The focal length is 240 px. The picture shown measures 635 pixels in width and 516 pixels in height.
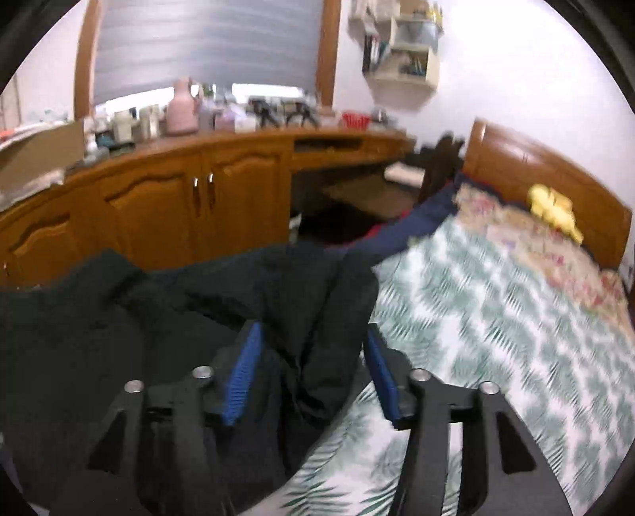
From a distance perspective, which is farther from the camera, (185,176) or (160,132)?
(160,132)

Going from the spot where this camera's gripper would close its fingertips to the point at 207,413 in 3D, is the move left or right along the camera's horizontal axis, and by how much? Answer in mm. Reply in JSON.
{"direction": "left", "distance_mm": 32}

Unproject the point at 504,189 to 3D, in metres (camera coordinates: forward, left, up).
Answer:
(1.151, -1.243, 0.477)

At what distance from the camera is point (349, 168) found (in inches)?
51.98

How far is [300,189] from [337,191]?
0.632 ft

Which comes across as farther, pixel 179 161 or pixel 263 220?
pixel 263 220

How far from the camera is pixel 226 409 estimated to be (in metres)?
0.062

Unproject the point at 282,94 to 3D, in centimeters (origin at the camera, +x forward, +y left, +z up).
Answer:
(118.9, 16.3, 99.8)

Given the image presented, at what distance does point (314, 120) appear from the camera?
3.467 feet

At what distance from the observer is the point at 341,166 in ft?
4.188

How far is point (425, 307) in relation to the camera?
0.441 meters

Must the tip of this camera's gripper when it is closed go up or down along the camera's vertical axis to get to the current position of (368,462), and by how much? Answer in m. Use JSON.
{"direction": "down", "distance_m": 0.198}

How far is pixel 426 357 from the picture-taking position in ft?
1.125

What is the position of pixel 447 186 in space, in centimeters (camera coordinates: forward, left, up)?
(117.2, -76.6, 43.2)

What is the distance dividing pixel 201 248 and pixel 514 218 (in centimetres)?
149.3

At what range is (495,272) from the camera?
56.4cm

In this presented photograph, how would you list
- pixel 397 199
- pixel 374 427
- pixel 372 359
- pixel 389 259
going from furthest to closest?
pixel 397 199
pixel 389 259
pixel 374 427
pixel 372 359

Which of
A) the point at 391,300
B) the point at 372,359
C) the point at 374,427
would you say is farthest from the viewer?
the point at 391,300

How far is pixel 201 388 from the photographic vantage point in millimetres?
65

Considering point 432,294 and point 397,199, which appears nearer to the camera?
point 432,294

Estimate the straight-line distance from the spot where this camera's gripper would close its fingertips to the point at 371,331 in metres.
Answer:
0.036

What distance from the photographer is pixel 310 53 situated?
44.18 inches

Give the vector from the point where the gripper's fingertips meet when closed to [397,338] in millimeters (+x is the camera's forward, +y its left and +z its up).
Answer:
(252, -146, -90)

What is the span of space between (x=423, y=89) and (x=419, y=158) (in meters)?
0.619

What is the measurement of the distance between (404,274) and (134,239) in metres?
0.759

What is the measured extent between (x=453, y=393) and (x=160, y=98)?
126.9 cm

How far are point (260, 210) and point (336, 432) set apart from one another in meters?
0.832
